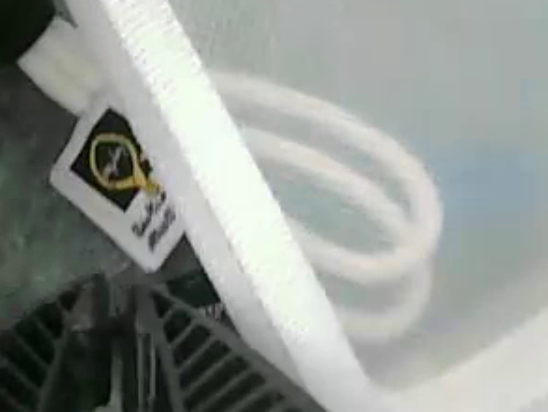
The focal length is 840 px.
Input: what is distance between the small label at [118, 175] and the spot at pixel [429, 58]
(A) 0.069 metres
(B) 0.042 metres
Output: (A) 0.069 metres
Input: what is distance between the spot at pixel [524, 51] and the spot at pixel [309, 156]
(A) 0.057 metres
(B) 0.028 metres
Output: (A) 0.057 metres
Input: what is distance between the spot at pixel [389, 126] and the spot at pixel [487, 176]
(A) 0.008 metres
(B) 0.014 metres
(C) 0.005 metres
(D) 0.024 metres
Output: (D) 0.024 metres
Input: what is distance between the spot at pixel [363, 128] and the spot at pixel [502, 276]
(A) 0.042 metres
(B) 0.020 metres
(C) 0.092 metres
(D) 0.199 metres
Output: (A) 0.042 metres
Input: camera to the small label at [118, 175] distance pls
(A) 0.305 metres
(B) 0.167 metres
Output: (B) 0.167 metres
